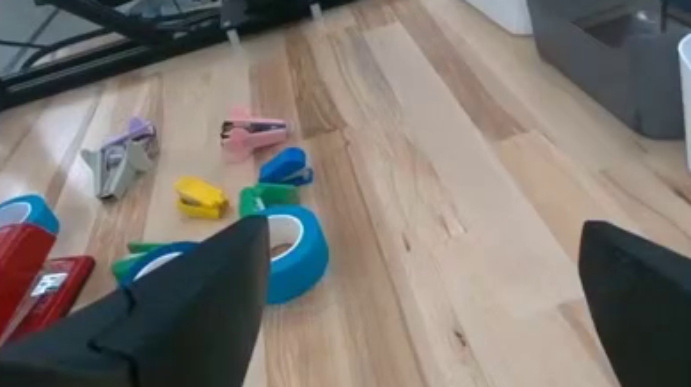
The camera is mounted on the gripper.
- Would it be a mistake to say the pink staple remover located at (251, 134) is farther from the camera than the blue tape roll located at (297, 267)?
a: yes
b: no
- b
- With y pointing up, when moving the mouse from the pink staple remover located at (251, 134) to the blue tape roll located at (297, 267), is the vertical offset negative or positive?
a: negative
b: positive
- a
